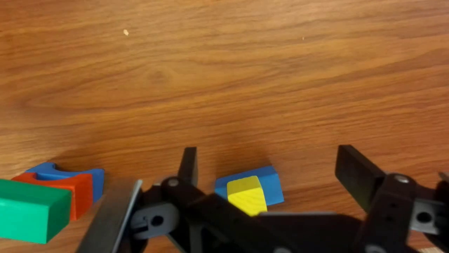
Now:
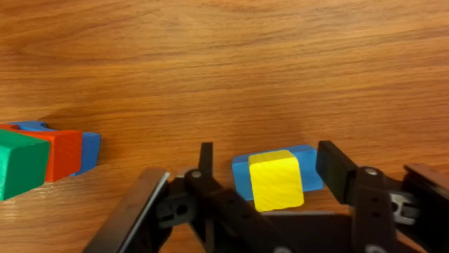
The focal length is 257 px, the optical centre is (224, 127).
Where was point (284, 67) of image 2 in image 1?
[251, 107]
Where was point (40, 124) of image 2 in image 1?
[52, 166]
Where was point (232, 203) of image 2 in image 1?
on the gripper
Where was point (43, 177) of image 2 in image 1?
[68, 218]
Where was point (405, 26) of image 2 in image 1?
[341, 71]
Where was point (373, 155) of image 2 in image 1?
[322, 169]
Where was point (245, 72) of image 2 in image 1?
[220, 112]
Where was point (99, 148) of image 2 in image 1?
[104, 181]
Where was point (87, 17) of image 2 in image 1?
[83, 73]
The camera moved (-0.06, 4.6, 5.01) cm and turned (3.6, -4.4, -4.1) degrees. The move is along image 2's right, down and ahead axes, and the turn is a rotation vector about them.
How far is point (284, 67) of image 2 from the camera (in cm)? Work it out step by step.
In image 1: (251, 107)
Lens distortion: small
With the camera's turn undone = (251, 107) rotated by (-3.6, 4.4, 4.1) degrees = (272, 126)
Disparity in y = 126 - 67 = 59 px
Pixels from centre = 126 - 127 = -1 px
Depth = (focal length * move down - pixels from centre * move ahead) / disparity = (257 * 4.6 - (-1) * 5.01) / 59 = (1182.2 - (-5.01)) / 59 = 1187.21 / 59 = 20.1 cm
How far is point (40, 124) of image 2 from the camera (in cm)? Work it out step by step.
In image 1: (52, 166)
Lens distortion: small
With the camera's turn undone = (52, 166) rotated by (-3.6, 4.4, 4.1) degrees = (75, 169)
Disparity in y = 169 - 124 = 45 px
Pixels from centre = 169 - 127 = 42 px
Depth = (focal length * move down - pixels from centre * move ahead) / disparity = (257 * 4.6 - 42 * 5.01) / 45 = (1182.2 - 210.42) / 45 = 971.78 / 45 = 21.6 cm
